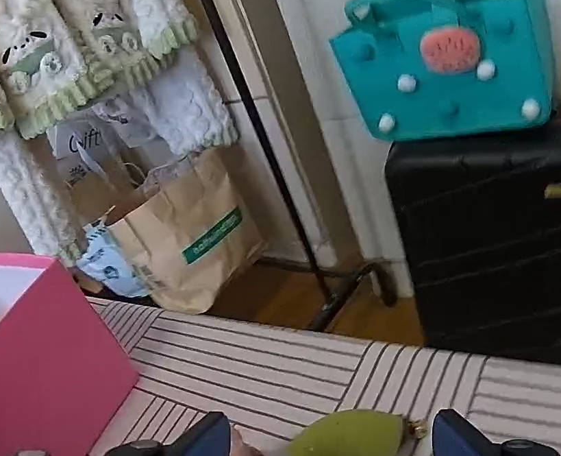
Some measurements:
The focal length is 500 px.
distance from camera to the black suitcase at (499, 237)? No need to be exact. 75 cm
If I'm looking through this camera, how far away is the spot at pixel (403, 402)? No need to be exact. 26 cm
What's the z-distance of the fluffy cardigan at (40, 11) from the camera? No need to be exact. 88 cm
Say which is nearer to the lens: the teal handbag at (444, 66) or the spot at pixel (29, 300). the spot at pixel (29, 300)
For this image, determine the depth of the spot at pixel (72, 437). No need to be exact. 29 cm
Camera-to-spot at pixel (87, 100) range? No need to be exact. 97 cm
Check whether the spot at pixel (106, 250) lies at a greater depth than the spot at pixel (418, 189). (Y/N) Y
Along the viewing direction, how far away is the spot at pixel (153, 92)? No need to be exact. 122 cm
